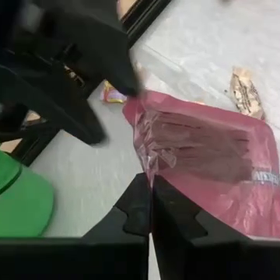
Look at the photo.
the flat red candy packet at (212, 162) distance to camera	11.4cm
nearer to lens (pixel (246, 102) / pixel (172, 14))	pixel (246, 102)
pixel (120, 39) depth	11.1cm
more distant: pixel (95, 26) or pixel (63, 183)	pixel (63, 183)
pixel (137, 124) distance from lens	10.8cm
pixel (63, 231) depth from viewpoint	37.9cm
est. distance pixel (63, 231) to the flat red candy packet at (212, 162)	33.1cm
